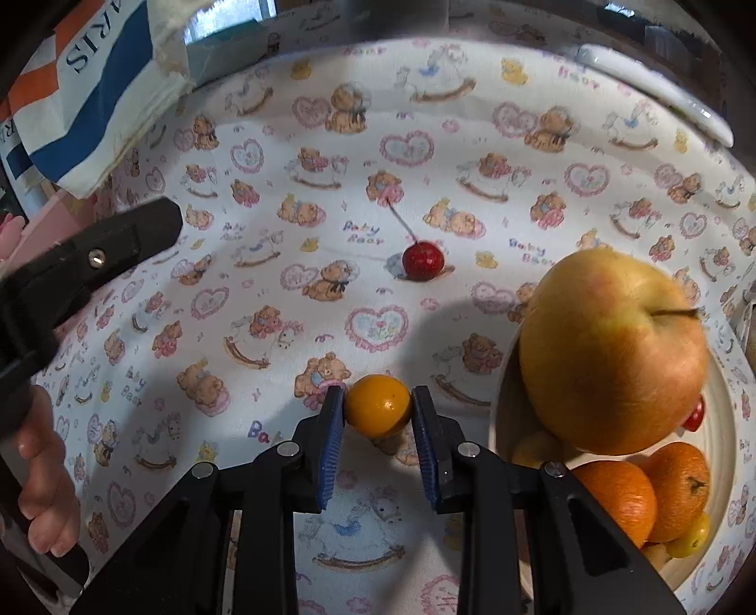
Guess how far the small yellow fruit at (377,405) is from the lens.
4.1 inches
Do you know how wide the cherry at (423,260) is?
1.0 inches
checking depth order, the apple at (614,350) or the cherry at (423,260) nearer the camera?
The apple
